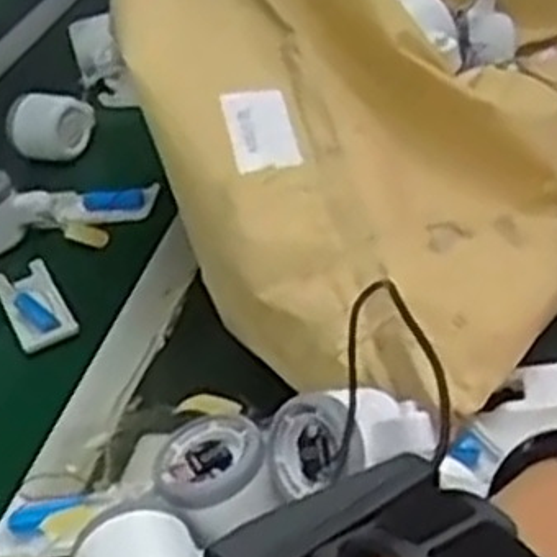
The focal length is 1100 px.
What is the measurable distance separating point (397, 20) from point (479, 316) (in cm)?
19.2

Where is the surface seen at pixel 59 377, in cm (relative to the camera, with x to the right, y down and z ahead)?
(-14.9, 6.7, 76.4)

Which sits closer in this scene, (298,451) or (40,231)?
(298,451)

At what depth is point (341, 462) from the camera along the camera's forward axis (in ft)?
1.775

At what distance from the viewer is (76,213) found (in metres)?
0.894

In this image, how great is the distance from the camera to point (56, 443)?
68.3 centimetres

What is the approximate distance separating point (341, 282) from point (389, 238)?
41mm

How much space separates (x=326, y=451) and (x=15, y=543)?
0.611 feet

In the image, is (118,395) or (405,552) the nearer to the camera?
(405,552)

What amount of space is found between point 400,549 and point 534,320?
1.348ft

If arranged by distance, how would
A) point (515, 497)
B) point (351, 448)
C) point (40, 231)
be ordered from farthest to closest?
point (40, 231)
point (351, 448)
point (515, 497)

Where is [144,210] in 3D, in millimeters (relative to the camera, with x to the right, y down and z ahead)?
(-107, -55, 888)

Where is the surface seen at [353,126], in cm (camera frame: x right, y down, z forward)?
(4.6, -9.5, 67.9)

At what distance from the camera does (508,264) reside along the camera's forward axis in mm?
661

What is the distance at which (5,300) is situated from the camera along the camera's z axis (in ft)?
2.652

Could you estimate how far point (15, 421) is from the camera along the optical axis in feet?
2.516

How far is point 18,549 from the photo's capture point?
60.6 cm

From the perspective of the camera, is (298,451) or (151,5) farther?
(151,5)

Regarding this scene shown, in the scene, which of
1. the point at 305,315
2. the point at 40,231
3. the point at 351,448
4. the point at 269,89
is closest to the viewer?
the point at 351,448

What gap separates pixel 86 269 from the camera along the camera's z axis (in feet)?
2.751

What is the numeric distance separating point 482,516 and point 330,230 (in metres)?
0.349

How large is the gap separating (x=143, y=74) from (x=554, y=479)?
43.1cm

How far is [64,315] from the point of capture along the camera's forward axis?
30.75 inches
